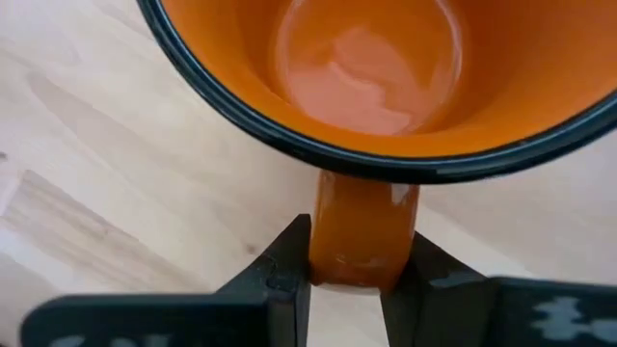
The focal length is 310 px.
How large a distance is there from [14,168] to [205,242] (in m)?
0.12

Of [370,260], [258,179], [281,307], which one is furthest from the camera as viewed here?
[258,179]

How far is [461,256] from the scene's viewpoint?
150 millimetres

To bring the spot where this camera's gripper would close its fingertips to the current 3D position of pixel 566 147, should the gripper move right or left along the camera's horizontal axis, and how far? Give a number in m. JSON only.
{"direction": "right", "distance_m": 0.029}

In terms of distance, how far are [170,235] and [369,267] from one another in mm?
125

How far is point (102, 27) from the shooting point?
0.16 metres

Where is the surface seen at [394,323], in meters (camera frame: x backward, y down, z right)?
(-0.076, 0.036, 0.021)

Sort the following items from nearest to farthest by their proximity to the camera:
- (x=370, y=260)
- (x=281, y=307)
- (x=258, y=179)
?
(x=281, y=307), (x=370, y=260), (x=258, y=179)

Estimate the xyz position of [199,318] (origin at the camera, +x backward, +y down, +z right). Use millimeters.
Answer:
(-35, 16, -12)

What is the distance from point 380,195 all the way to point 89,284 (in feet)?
0.57

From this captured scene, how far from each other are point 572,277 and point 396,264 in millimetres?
130

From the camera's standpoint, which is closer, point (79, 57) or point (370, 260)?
point (370, 260)

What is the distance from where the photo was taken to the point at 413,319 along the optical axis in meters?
0.07

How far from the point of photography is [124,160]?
164 mm

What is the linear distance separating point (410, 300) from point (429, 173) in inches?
1.25

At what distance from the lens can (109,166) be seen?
16.5cm

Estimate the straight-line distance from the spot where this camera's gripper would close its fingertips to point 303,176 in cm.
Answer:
5.1

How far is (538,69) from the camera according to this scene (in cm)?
7.6

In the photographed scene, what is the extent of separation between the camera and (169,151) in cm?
16.1

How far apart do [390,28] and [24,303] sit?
23.4 centimetres

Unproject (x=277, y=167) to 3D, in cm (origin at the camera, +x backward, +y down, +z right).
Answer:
(-15.7, -0.4, -1.6)

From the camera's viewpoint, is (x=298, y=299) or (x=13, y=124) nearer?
(x=298, y=299)

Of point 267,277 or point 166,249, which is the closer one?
point 267,277

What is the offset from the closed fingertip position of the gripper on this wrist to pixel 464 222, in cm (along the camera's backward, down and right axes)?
(-4.0, 0.4, 6.4)

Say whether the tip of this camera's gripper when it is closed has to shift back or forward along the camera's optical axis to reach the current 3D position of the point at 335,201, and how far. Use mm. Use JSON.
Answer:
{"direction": "back", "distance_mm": 36}

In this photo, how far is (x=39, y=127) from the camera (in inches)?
6.61

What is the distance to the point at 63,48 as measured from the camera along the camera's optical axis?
0.543 feet
